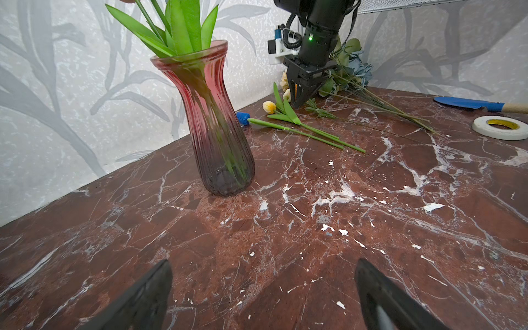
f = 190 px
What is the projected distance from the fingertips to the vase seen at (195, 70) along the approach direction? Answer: About 184 mm.
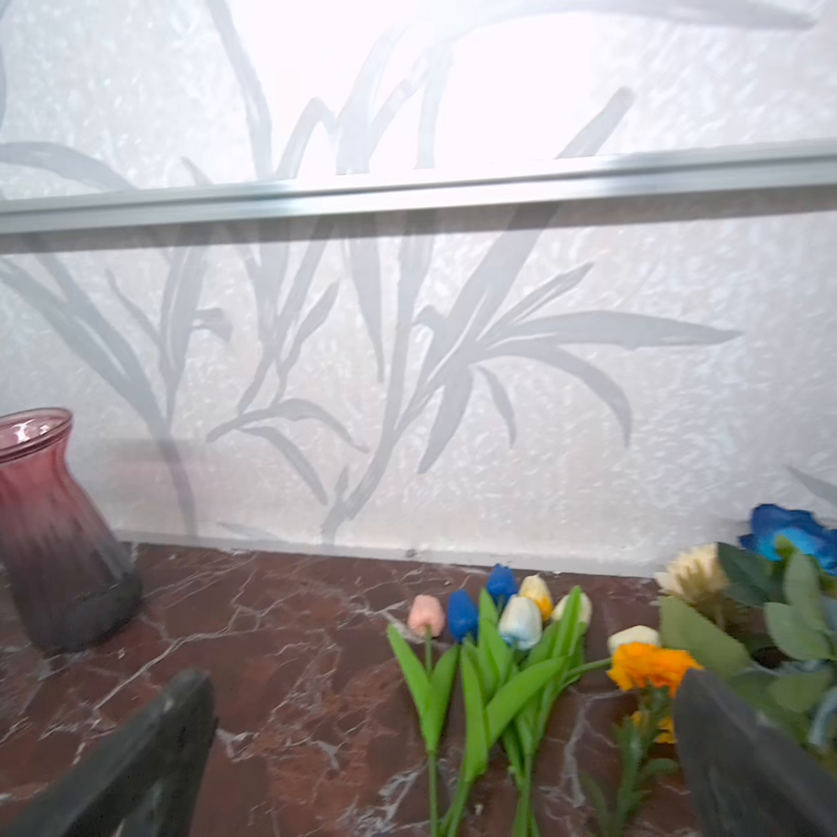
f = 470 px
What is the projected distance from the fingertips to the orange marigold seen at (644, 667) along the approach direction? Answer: About 183 mm.
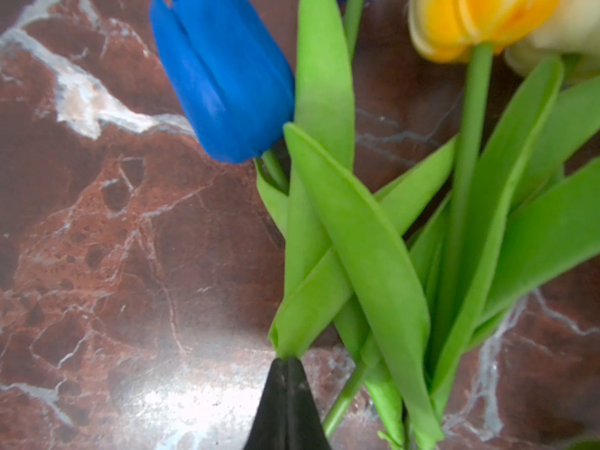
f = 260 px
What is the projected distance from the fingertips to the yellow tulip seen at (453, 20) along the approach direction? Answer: About 15 mm.
